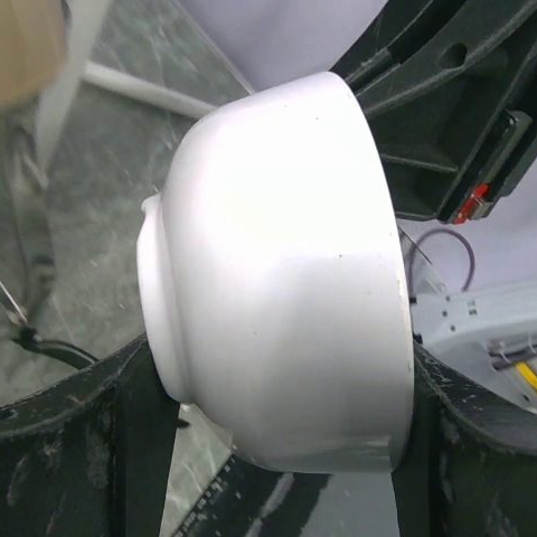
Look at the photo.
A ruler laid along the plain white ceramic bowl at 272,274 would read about 84 mm.
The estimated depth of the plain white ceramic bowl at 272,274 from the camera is 89 mm.
